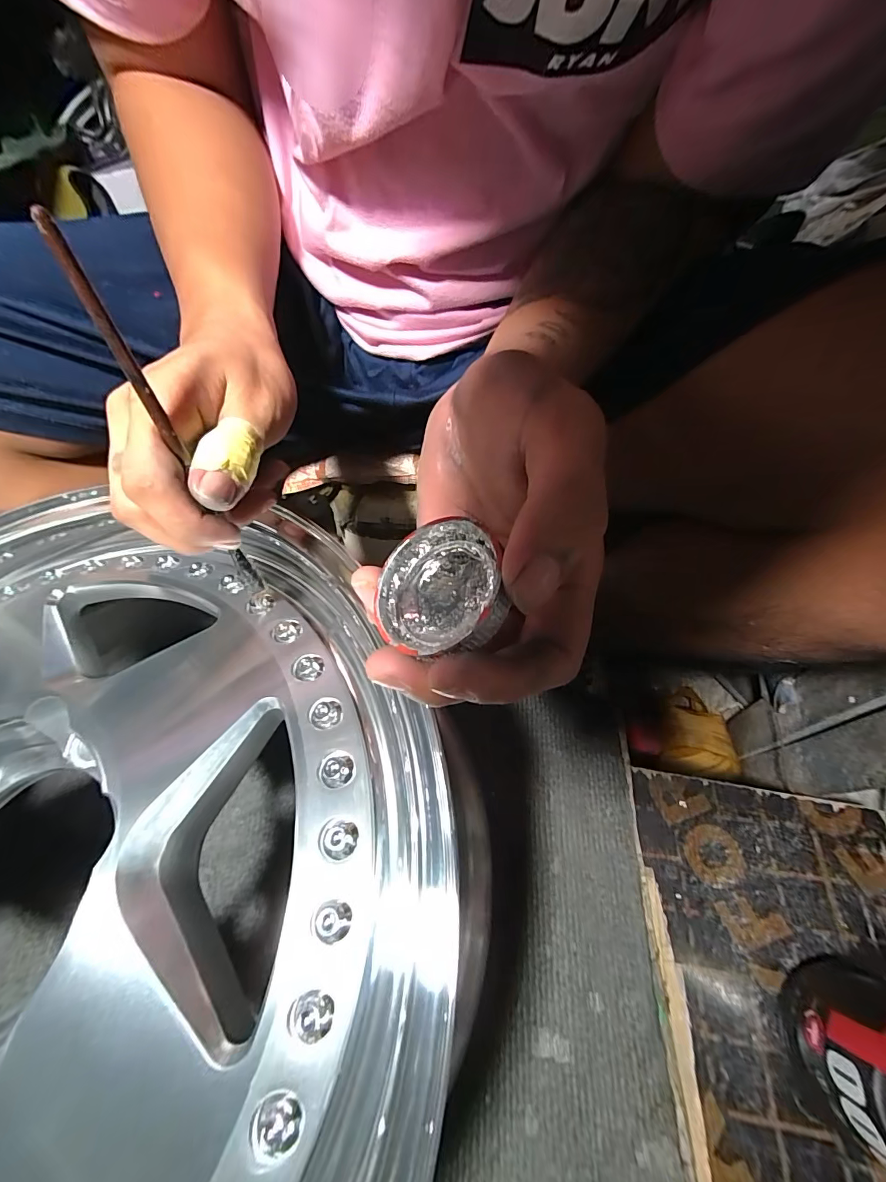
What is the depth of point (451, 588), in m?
0.127
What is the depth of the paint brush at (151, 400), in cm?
18.2
